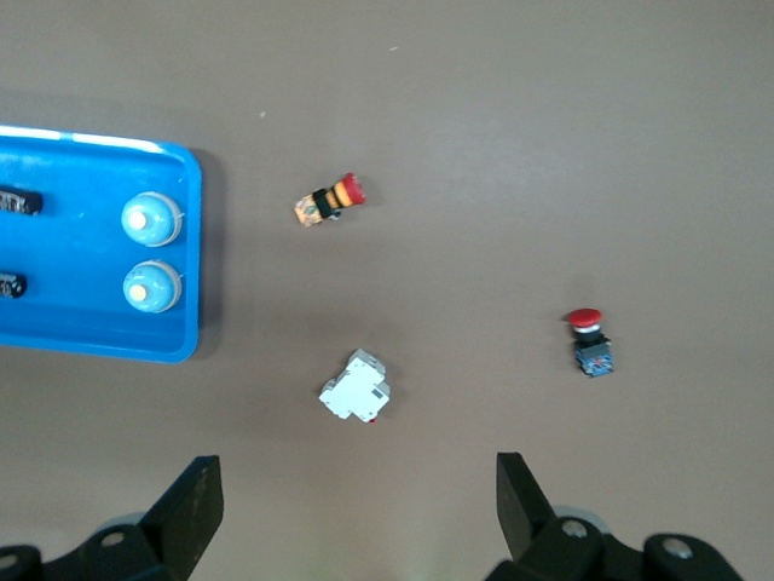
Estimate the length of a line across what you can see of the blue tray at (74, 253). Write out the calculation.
Actual size ≈ 26.5 cm
Opposite edges: (96, 353), (101, 135)
Apparent size = sqrt((101 - 96)^2 + (353 - 135)^2) = 218 px
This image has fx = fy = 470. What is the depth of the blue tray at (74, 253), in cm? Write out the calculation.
Depth = focal length * actual size / apparent size = 470 * 26.5 / 218 = 57.1 cm
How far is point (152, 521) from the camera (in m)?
0.114
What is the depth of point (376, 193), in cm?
55.7
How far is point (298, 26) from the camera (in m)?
0.521
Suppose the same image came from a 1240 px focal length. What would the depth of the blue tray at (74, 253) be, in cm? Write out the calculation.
Depth = focal length * actual size / apparent size = 1240 * 26.5 / 218 = 150.7 cm
